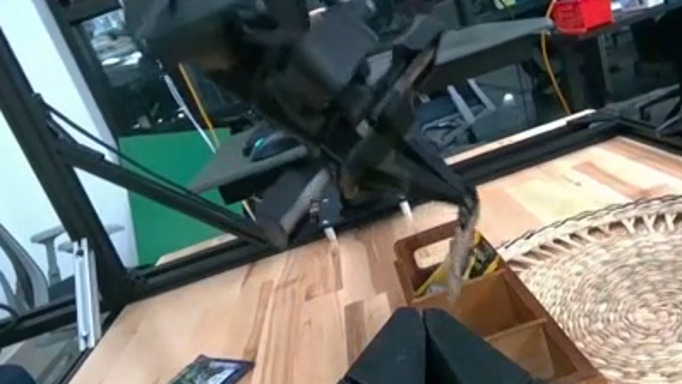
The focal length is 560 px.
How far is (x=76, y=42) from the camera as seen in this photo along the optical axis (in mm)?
3927

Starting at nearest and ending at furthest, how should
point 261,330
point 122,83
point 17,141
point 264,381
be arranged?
point 264,381 → point 261,330 → point 17,141 → point 122,83

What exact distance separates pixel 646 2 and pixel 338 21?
2420mm

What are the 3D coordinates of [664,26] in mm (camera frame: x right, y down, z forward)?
(1446, -739, 2441)

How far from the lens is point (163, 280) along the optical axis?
0.791 meters

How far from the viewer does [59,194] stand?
2.415 feet

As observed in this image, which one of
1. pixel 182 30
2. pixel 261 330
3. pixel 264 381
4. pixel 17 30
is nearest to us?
pixel 182 30

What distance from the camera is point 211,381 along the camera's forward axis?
19.39 inches

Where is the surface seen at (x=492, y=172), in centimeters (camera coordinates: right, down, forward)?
(21.0, -2.6, 76.0)

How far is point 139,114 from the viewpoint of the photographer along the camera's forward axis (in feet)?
13.324

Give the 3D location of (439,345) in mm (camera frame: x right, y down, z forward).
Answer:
(15, 24, 84)

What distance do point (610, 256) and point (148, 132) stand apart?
4.005 meters

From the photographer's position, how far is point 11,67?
694 millimetres

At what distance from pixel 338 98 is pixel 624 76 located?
3.173 meters

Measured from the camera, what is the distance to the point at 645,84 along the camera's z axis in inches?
119.27

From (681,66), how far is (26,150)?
104.35 inches

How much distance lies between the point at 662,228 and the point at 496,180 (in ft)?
0.950

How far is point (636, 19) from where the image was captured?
2238mm

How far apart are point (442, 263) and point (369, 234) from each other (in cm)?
27.4

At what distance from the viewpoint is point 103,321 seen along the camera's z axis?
76.2 centimetres

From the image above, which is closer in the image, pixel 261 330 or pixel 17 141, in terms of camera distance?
pixel 261 330

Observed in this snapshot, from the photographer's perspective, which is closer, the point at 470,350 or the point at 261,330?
the point at 470,350

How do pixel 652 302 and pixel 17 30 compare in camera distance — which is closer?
pixel 652 302
